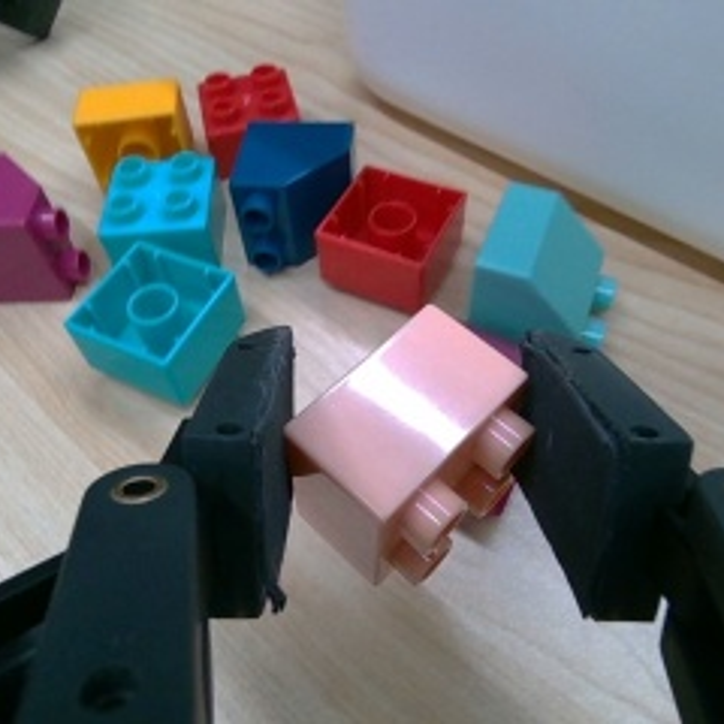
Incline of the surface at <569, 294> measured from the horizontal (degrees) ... 48
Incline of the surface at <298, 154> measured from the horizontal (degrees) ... 2
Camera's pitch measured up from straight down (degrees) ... 35
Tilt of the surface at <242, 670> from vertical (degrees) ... 90
